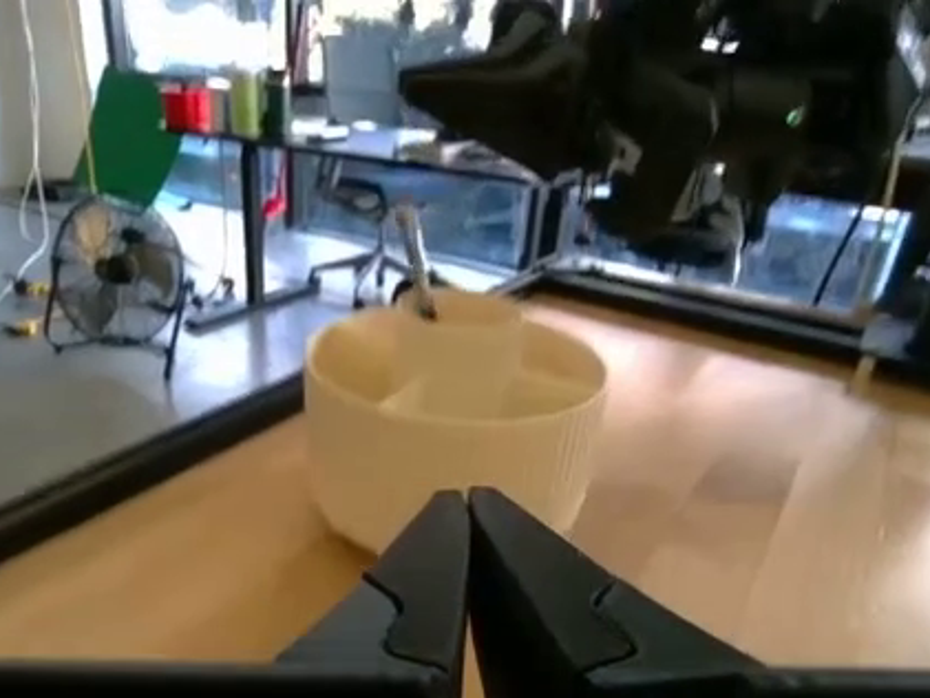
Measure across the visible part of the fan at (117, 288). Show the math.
Real size ≈ 53.3 cm
Edges: (104, 342), (137, 207)
Size in the image = √((137 − 104)² + (342 − 207)²) = 139 px
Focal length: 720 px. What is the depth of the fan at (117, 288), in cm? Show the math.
Distance = focal length × real size ÷ size in the image = 720 × 53.3 ÷ 139 = 276.1 cm
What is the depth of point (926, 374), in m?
0.577
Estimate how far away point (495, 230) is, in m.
3.550
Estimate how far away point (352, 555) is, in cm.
35.8
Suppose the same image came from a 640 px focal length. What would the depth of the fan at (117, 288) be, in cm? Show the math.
Distance = focal length × real size ÷ size in the image = 640 × 53.3 ÷ 139 = 245.4 cm
